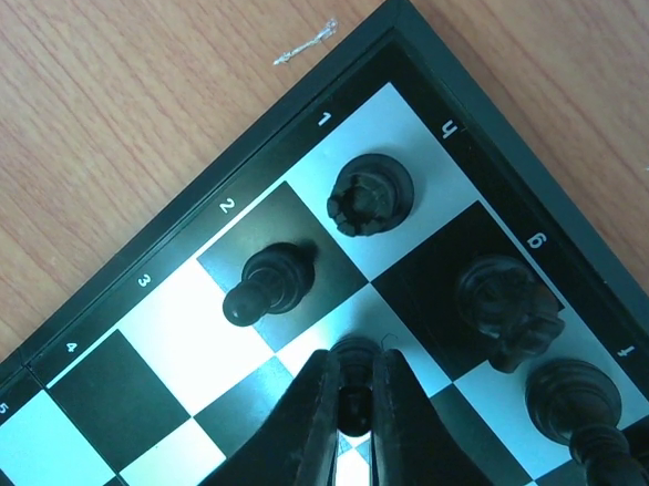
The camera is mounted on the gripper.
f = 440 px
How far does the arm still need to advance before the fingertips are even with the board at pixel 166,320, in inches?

0.7 inches

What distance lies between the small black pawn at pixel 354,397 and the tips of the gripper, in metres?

0.011 metres

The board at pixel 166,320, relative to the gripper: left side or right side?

Left

